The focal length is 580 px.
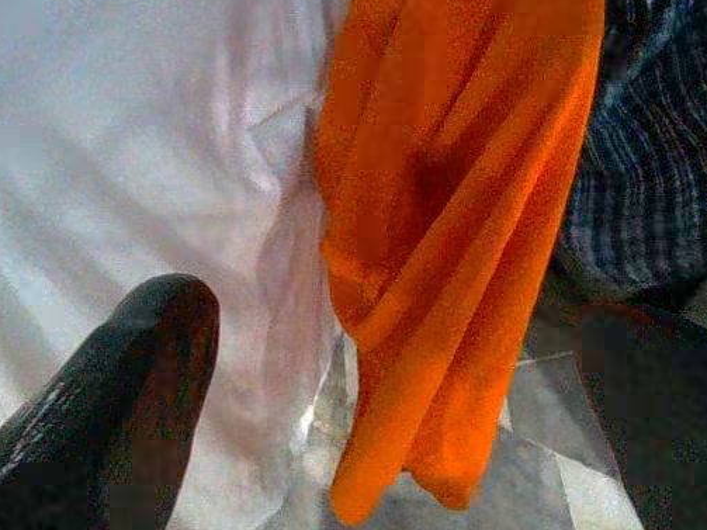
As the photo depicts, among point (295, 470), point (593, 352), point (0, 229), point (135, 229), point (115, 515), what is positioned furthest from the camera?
point (295, 470)

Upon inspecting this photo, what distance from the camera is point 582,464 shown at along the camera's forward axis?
2.547ft

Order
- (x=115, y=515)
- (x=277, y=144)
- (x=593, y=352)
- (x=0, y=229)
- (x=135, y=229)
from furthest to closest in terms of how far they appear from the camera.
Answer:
(x=277, y=144) → (x=135, y=229) → (x=0, y=229) → (x=593, y=352) → (x=115, y=515)

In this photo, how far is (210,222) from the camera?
27.3 cm

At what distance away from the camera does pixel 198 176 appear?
0.824 ft

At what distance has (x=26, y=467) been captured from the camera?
2.25 inches

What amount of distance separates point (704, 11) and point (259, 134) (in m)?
0.290

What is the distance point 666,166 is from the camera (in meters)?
0.380

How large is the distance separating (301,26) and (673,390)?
0.293m

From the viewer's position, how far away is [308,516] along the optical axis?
67.5 cm

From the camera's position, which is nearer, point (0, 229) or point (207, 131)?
point (0, 229)

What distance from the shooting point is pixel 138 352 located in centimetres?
7.2

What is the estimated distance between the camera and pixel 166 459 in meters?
0.079

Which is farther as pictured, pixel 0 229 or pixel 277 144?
pixel 277 144

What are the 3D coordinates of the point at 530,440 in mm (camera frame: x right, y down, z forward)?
(247, 245, 782)

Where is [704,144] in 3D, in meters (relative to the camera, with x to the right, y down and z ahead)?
(0.223, -0.077, 0.358)

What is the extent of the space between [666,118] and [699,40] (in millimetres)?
50

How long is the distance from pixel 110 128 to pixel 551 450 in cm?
75.3

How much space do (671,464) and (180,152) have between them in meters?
0.208

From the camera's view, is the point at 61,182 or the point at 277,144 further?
the point at 277,144

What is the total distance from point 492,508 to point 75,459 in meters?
0.751

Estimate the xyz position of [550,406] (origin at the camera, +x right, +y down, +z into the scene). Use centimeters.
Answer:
(28.7, 20.7, 81.8)

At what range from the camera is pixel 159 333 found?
0.253 feet
